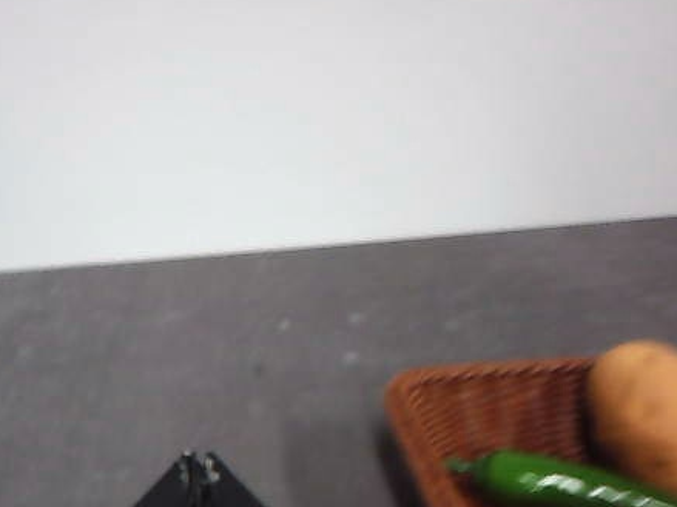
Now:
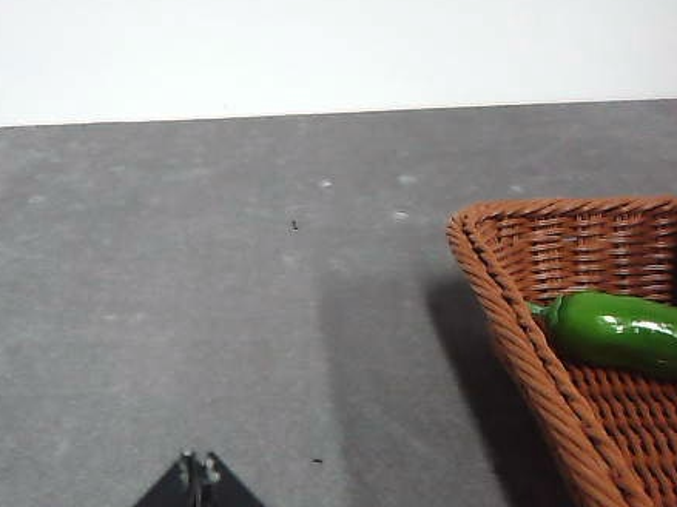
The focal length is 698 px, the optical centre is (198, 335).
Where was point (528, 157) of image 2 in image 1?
[461, 293]
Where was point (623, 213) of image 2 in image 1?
[535, 373]
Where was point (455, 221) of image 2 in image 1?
[393, 385]
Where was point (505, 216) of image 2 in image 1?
[434, 381]
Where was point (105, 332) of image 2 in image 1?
[95, 492]
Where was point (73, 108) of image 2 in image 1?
[53, 254]
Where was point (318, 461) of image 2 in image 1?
out of view
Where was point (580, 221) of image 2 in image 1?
[499, 381]
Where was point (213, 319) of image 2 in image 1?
hidden
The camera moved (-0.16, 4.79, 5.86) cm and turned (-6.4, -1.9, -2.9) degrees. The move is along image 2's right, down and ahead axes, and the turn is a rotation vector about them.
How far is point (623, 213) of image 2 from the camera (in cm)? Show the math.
Same point in image 1: (535, 373)
Lens distortion: small
Corrected for the turn = (535, 373) rotated by (6.4, 1.9, 2.9) degrees = (563, 313)
Parallax in y = 313 - 213 = 100 px
Pixels from centre = 313 - 335 = -22 px
Depth = (focal length * move down - pixels from centre * move ahead) / parallax = (698 * 4.79 - (-22) * 5.86) / 100 = (3343.42 - (-128.92)) / 100 = 3472.34 / 100 = 34.7 cm
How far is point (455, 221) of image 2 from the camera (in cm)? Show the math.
Same point in image 1: (393, 385)
Lens distortion: small
Corrected for the turn = (393, 385) rotated by (6.4, 1.9, 2.9) degrees = (417, 318)
Parallax in y = 318 - 221 = 97 px
Pixels from centre = 318 - 335 = -17 px
Depth = (focal length * move down - pixels from centre * move ahead) / parallax = (698 * 4.79 - (-17) * 5.86) / 97 = (3343.42 - (-99.62)) / 97 = 3443.04 / 97 = 35.5 cm
